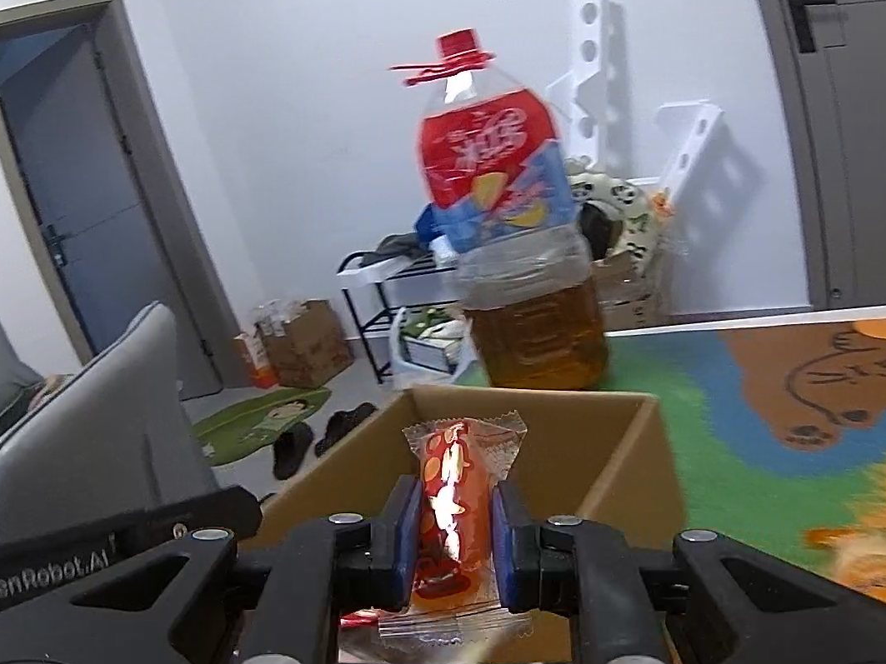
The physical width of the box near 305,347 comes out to 0.35 meters.
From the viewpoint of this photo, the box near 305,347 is 2.56 meters away.
